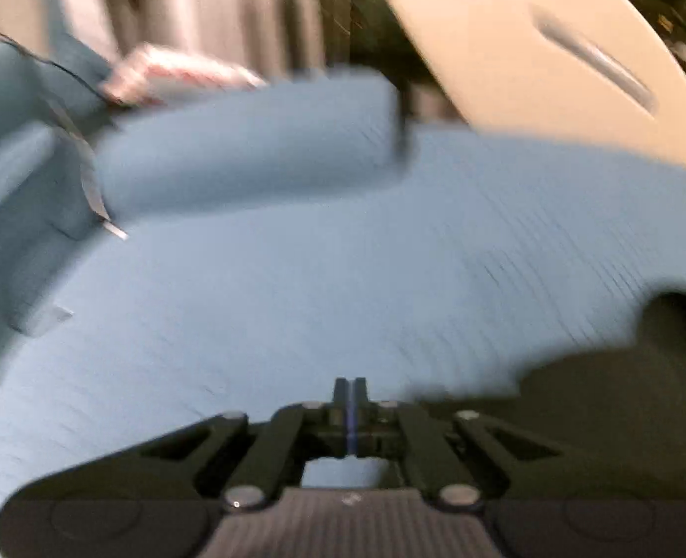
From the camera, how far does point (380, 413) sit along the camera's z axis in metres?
0.10

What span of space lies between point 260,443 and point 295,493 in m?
0.02

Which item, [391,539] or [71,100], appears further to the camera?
[71,100]

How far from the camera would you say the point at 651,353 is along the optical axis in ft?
0.79

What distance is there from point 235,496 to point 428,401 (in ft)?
0.71

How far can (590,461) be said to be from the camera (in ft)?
0.20

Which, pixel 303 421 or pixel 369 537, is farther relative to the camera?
pixel 303 421

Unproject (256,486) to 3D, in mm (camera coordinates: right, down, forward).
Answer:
(-17, 40, 62)

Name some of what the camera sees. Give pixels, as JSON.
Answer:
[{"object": "light blue garment", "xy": [308, 280]}]

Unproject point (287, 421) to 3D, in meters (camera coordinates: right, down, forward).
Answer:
(-0.016, 0.038, 0.095)

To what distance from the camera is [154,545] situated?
0.136 ft

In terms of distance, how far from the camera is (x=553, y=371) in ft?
0.81

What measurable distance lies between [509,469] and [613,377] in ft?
0.82

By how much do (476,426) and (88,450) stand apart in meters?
0.37

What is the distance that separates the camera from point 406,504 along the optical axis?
0.06m

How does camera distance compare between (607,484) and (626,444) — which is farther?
(626,444)

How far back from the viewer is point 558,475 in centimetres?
5.8

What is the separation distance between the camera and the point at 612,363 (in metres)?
0.24
